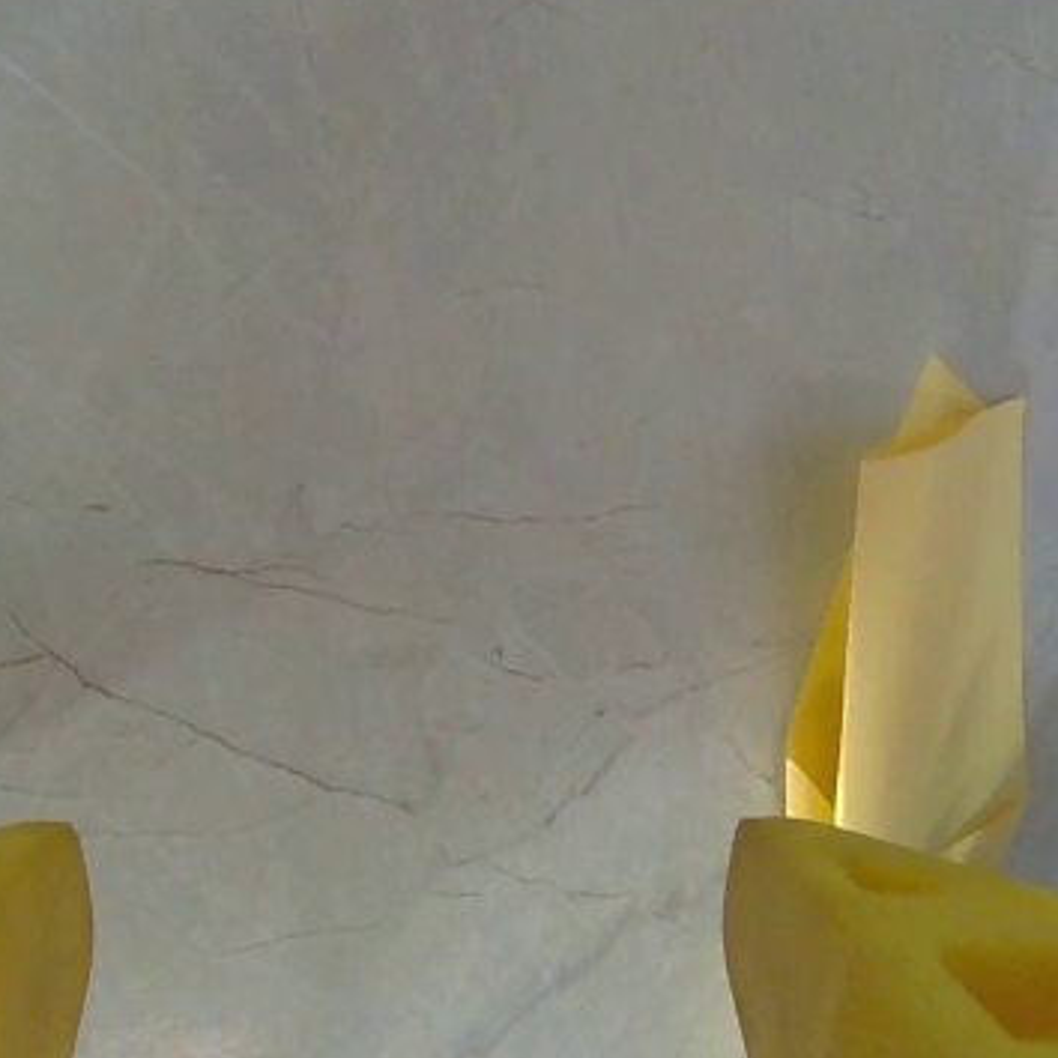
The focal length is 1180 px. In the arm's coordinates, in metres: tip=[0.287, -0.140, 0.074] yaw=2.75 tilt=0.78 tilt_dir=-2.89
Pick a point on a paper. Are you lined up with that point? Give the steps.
Paper: at (907, 727)
Where the gripper would land if lowered vertically: (102, 737)
Offset right in the image ≈ 0.170 m
Offset up in the image ≈ -0.026 m
Image right, in the arm's axes = (cos(yaw), sin(yaw)) = (cos(2.75), sin(2.75)) = (-0.924, 0.382)
Image up, in the arm's axes = (-sin(yaw), cos(yaw)) = (-0.382, -0.924)
Move = offset right × image right + offset up × image up = 0.170 × (-0.924, 0.382) + (-0.026) × (-0.382, -0.924) = (-0.147, 0.089) m
New position = tip + move = (0.287, -0.140) + (-0.147, 0.089) = (0.140, -0.051) m
Length of the move = √((-0.147)² + 0.089²) = 0.172 m
Lined up (within 0.02 m)? 0.172 ≥ 0.02, so no
